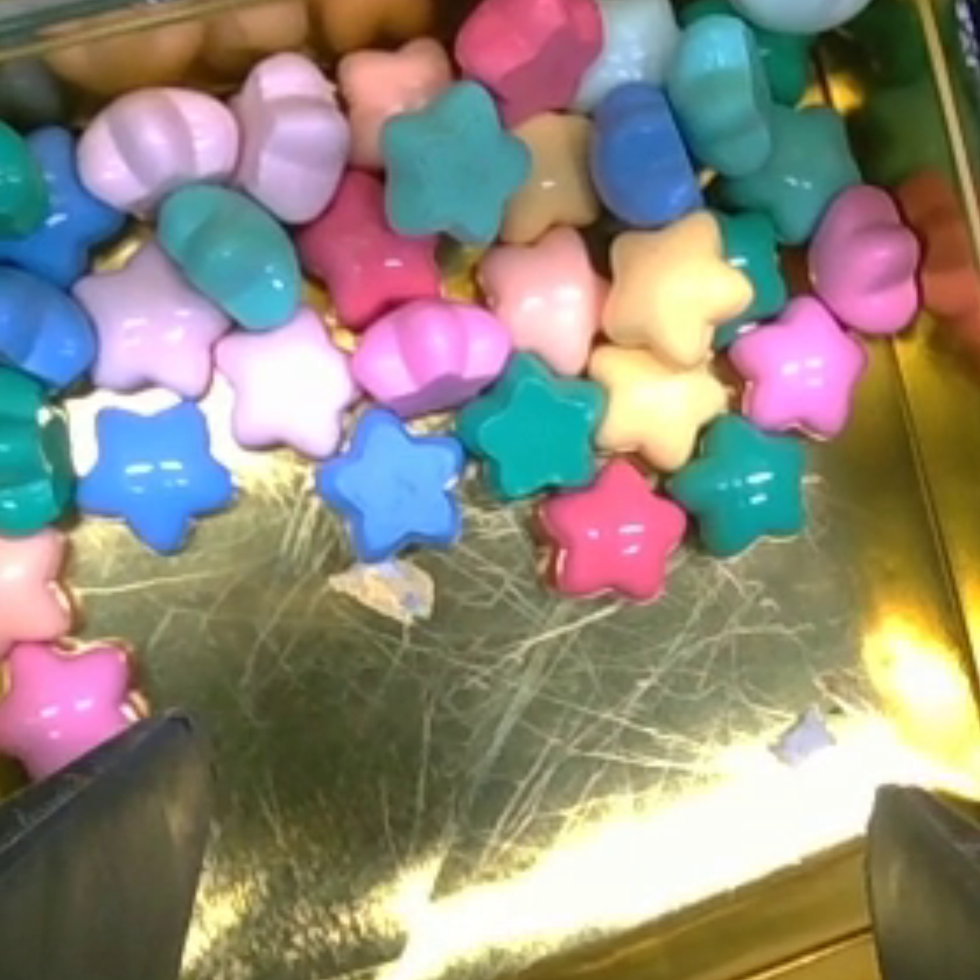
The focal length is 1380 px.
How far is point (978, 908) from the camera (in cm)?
11.0
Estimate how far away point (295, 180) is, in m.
0.205
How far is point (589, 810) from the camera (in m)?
0.240
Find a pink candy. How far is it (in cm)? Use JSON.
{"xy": [159, 141], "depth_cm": 19.7}
